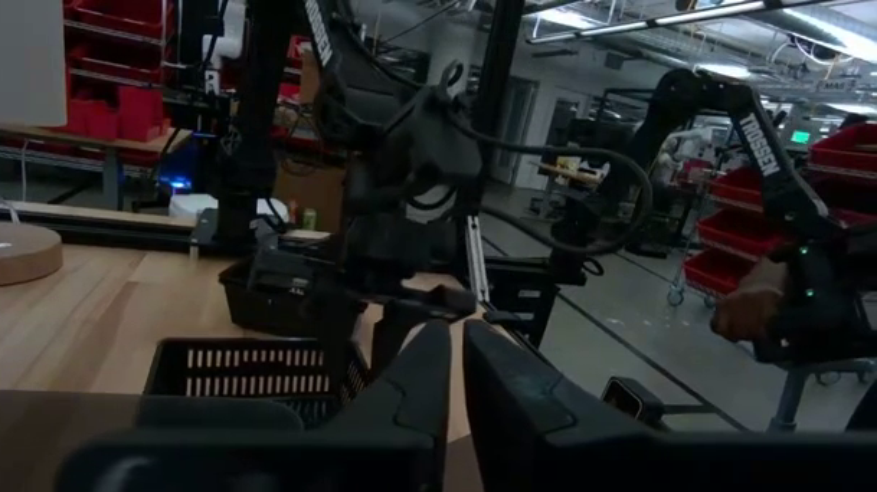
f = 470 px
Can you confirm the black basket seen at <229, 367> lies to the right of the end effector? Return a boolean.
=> false
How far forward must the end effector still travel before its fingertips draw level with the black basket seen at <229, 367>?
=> About 22.7 cm, forward only.
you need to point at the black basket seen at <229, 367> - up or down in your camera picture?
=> That's a move down.
